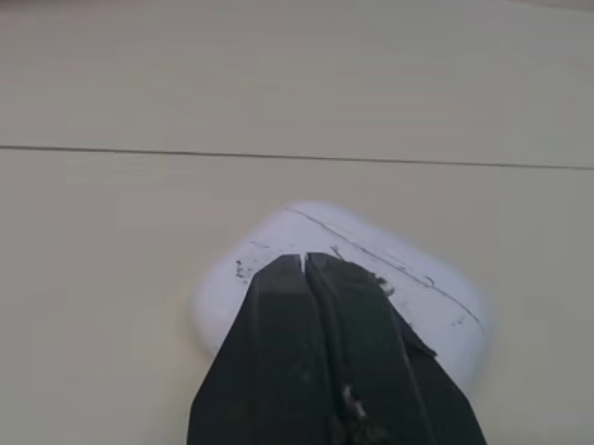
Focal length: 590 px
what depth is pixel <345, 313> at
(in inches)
The distance from the camera to pixel <345, 313> is 2.8 in.
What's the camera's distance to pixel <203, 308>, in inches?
In camera coordinates, pixel <203, 308> has a depth of 4.3 in.
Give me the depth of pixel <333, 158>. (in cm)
From the lens, pixel <333, 158> is about 16.6 cm away.
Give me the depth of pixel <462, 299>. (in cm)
Along the camera's viewing axis, pixel <462, 299> is 11.6 cm out.
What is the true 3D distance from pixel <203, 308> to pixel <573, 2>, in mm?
The vector from pixel <203, 308> to pixel <573, 2> has a length of 314 mm.
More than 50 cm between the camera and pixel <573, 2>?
no
